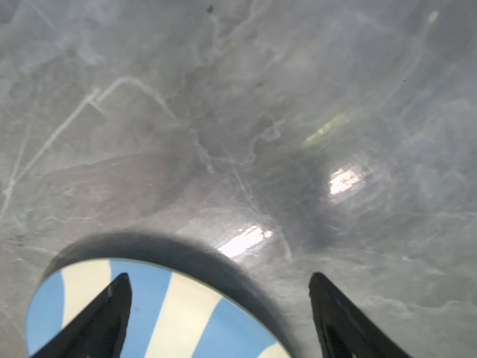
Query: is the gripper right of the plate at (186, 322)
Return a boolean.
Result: True
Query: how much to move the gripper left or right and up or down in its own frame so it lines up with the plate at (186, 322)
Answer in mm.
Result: You'd move 20 mm left and 56 mm down.
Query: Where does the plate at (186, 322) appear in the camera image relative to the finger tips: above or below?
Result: In the camera image, the plate at (186, 322) is below the finger tips.
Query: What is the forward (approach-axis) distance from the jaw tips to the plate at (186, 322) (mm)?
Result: 16 mm from the fingertips.
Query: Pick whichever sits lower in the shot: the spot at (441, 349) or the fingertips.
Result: The spot at (441, 349) is lower in the shot.
